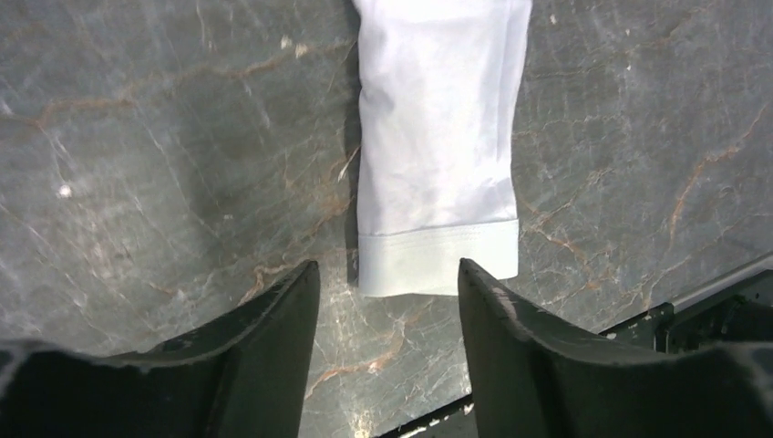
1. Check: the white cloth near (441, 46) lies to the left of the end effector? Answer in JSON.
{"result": false}
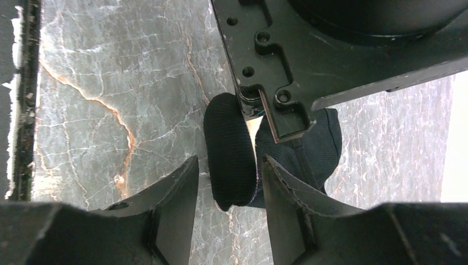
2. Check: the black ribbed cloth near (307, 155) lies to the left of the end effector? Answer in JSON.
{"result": false}
